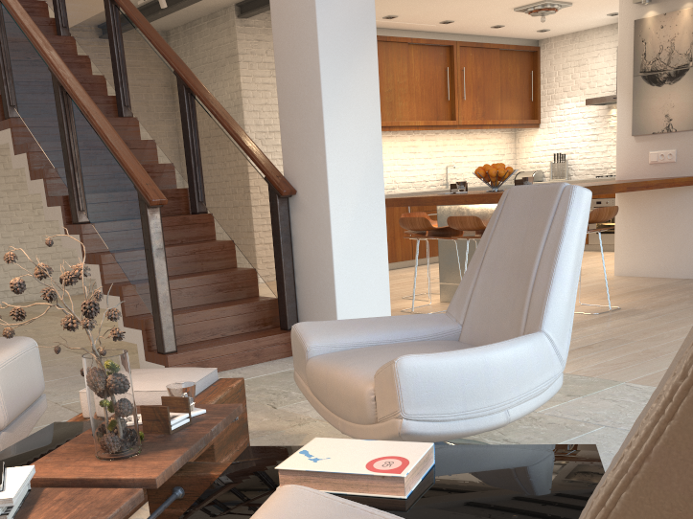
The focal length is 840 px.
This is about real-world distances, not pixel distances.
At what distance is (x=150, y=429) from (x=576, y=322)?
4.21 m

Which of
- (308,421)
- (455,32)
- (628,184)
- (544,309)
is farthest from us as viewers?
(455,32)

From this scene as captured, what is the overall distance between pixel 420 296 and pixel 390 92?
3.57 m

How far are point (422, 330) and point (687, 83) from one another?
17.9ft

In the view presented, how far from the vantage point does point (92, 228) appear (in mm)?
5573

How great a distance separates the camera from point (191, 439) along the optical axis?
2276mm

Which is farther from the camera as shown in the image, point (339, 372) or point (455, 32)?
point (455, 32)

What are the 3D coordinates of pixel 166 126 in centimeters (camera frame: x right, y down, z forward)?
(-133, -96, 642)

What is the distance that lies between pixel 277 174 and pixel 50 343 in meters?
2.53

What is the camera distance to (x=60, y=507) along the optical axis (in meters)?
1.80

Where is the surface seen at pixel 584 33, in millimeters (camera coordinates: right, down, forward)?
(3121, -2918, 11739)

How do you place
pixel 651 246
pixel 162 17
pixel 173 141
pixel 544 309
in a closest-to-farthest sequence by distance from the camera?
pixel 544 309 → pixel 173 141 → pixel 651 246 → pixel 162 17

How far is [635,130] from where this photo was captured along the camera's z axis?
8.17 m

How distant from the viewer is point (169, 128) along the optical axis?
6.39 meters

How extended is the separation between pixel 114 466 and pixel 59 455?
23 cm

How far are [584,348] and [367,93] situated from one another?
6.60ft

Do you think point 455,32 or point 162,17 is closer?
point 162,17

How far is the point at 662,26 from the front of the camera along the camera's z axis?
791 cm

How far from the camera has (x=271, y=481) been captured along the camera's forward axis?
201 cm

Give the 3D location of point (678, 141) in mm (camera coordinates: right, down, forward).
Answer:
(2983, -1036, 7874)

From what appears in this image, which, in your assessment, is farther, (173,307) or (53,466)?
(173,307)

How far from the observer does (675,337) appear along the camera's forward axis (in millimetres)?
5179

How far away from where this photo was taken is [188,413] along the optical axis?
2430 millimetres
